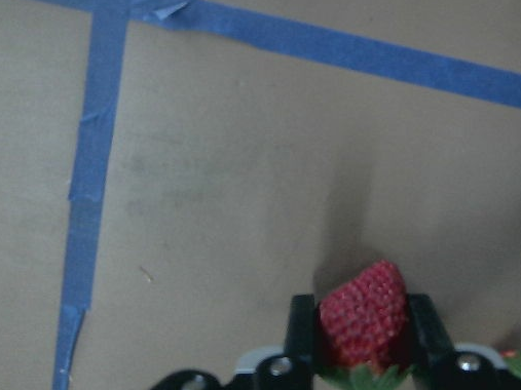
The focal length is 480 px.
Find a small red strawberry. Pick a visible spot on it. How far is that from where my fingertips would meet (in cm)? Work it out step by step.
Where the fingertips would meet: pixel (360, 325), depth ≈ 16.0 cm
Small red strawberry: pixel (365, 313), depth ≈ 13.9 cm
Forward = object depth - fingertip depth = 13.9 - 16.0 = -2.1 cm
Right of the fingertips ≈ 0.0 cm
Down from the fingertips ≈ -1.1 cm
Distance = sqrt(forward^2 + right^2 + down^2) = sqrt((-2.1)^2 + 0.0^2 + (-1.1)^2) = 2.4 cm
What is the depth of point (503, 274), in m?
0.163
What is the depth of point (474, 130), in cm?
14.9
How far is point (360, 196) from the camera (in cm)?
15.4
